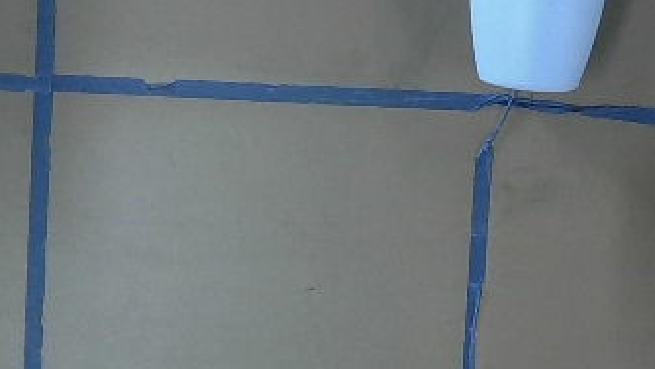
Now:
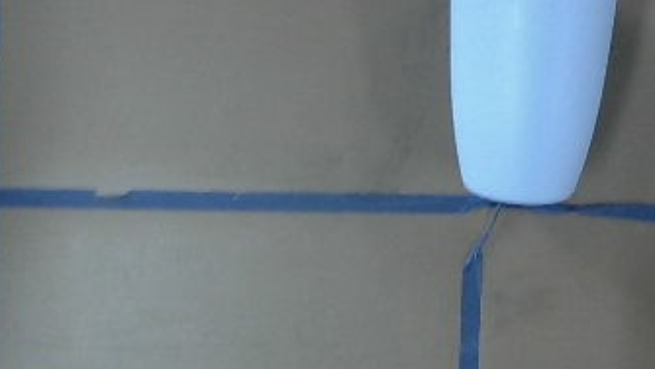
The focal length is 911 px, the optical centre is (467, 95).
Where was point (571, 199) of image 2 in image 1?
[575, 98]
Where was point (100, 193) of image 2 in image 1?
[148, 82]
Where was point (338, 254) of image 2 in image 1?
[362, 144]
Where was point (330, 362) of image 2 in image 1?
[352, 242]
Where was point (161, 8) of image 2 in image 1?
out of view
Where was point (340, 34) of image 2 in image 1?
out of view
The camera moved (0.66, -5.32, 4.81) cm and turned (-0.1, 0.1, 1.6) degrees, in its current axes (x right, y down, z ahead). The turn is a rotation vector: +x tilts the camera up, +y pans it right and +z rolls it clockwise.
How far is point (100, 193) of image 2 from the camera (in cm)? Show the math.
Same point in image 1: (148, 82)
Lens distortion: small
With the camera's turn undone = (148, 82) rotated by (0.1, -0.1, -1.6) degrees = (146, 89)
Parallax in y = 89 - 193 = -104 px
Pixels from centre = 89 - 95 = -6 px
Depth = (focal length * move down - pixels from centre * move ahead) / parallax = (911 * (-5.32) - (-6) * 4.81) / (-104) = (-4846.52 - (-28.86)) / (-104) = -4817.66 / (-104) = 46.3 cm
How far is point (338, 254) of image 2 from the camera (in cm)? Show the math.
Same point in image 1: (362, 144)
Lens distortion: small
With the camera's turn undone = (362, 144) rotated by (0.1, -0.1, -1.6) degrees = (362, 145)
Parallax in y = 145 - 254 = -109 px
Pixels from centre = 145 - 95 = 50 px
Depth = (focal length * move down - pixels from centre * move ahead) / parallax = (911 * (-5.32) - 50 * 4.81) / (-109) = (-4846.52 - 240.5) / (-109) = -5087.02 / (-109) = 46.7 cm
